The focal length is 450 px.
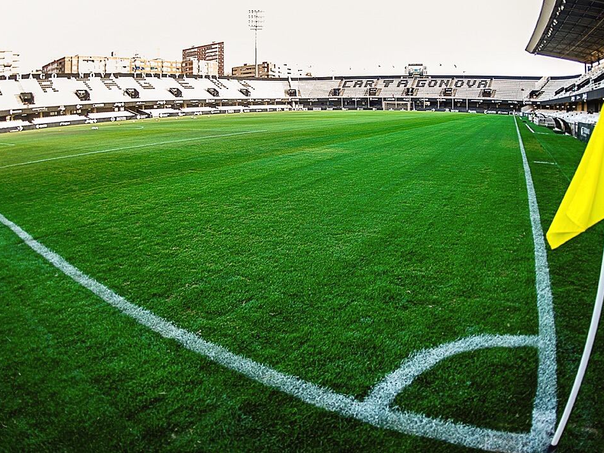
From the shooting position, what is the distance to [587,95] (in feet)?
90.7

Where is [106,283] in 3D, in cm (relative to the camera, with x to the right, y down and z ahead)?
(-189, 56, 433)

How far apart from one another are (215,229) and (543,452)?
182 inches

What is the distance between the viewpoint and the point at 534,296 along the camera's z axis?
159 inches

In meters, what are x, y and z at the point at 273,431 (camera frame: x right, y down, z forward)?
(-0.15, 1.10, 2.43)

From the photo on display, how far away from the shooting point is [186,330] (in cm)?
345

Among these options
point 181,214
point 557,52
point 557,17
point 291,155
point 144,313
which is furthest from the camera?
point 557,52

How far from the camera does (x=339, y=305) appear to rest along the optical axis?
3850 millimetres

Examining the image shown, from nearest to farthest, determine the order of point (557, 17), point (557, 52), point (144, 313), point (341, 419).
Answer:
point (341, 419) < point (144, 313) < point (557, 17) < point (557, 52)

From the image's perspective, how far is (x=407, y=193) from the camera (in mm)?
8247

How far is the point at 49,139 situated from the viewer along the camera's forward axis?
25.0 m

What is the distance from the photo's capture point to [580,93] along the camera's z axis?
1207 inches

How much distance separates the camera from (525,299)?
13.1 feet

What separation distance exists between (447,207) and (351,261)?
9.95ft

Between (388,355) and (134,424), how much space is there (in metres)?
1.66

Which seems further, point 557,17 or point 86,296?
point 557,17

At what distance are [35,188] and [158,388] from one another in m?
8.46

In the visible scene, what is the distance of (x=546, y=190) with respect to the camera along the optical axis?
29.2ft

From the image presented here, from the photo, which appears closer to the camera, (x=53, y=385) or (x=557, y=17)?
(x=53, y=385)

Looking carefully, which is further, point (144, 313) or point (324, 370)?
point (144, 313)

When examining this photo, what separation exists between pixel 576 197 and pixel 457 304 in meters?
1.77

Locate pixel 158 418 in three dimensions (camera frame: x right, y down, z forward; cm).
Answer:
(-81, 108, 252)

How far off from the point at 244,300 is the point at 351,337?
42.2 inches
